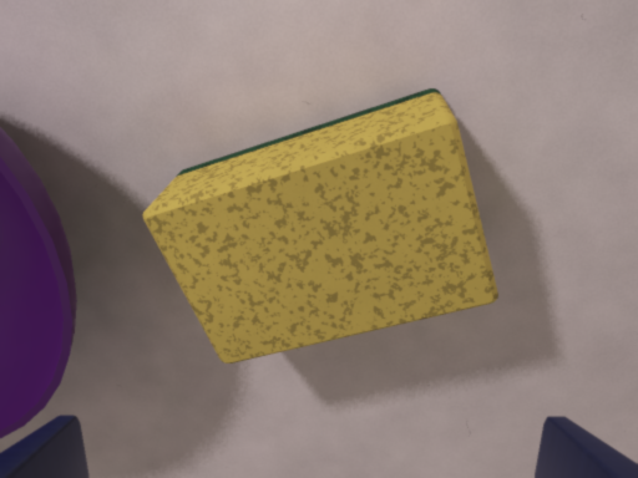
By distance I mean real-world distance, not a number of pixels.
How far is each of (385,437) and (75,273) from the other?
0.528 feet

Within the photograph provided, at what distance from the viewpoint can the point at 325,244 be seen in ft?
0.53

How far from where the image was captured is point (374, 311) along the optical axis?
0.17m

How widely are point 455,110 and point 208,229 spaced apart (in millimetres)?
92

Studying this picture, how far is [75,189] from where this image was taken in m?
0.20

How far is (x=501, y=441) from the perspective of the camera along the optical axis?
0.25 metres

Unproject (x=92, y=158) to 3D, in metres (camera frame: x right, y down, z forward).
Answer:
(-0.085, -0.030, 0.197)

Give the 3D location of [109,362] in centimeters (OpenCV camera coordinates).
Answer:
(-9.8, 5.8, 24.4)

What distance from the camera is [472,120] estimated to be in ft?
0.59

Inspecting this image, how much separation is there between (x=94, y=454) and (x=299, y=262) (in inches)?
7.46

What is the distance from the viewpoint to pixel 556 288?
0.679ft

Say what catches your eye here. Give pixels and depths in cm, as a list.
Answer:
- sponge (328,230): 16.0 cm

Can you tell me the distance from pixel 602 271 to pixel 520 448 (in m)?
0.10

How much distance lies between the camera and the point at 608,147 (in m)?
0.18

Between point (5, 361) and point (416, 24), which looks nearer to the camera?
point (416, 24)

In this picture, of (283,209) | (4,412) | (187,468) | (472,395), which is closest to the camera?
(283,209)

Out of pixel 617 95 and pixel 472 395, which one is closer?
pixel 617 95

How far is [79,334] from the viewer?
23.8 centimetres
